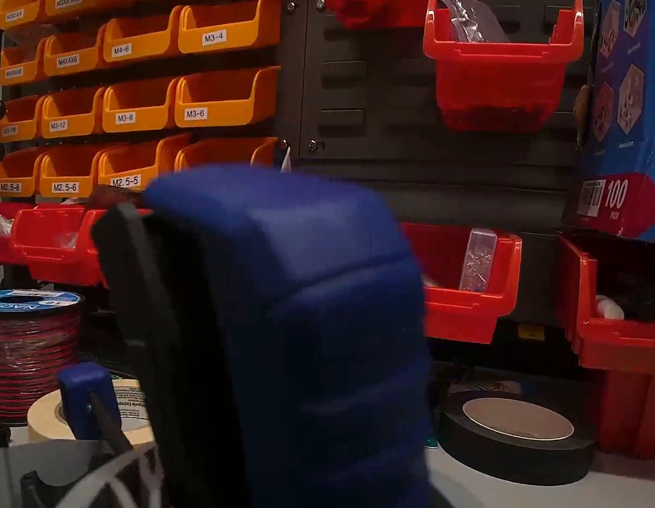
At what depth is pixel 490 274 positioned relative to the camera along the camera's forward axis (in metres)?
0.33

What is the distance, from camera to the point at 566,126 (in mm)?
452

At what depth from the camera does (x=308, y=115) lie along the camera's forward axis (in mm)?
530

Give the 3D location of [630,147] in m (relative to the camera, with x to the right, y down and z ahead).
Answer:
(0.176, -0.064, 0.277)

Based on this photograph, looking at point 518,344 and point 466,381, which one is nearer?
point 466,381

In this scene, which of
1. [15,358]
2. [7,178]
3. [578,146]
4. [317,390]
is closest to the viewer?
[317,390]

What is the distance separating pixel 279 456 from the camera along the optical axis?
61 millimetres

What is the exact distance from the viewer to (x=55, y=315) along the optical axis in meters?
0.32

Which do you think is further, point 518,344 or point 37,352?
point 518,344

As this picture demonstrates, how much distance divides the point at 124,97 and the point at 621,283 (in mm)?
518

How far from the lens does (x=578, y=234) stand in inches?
15.20

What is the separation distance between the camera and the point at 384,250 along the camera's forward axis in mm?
63

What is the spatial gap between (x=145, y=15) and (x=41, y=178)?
0.766ft

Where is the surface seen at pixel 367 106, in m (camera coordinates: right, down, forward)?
(0.042, -0.154, 0.511)

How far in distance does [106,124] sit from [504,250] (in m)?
0.44

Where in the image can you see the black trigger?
(154,374)

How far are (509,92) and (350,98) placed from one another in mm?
210

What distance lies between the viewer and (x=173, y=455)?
0.08 meters
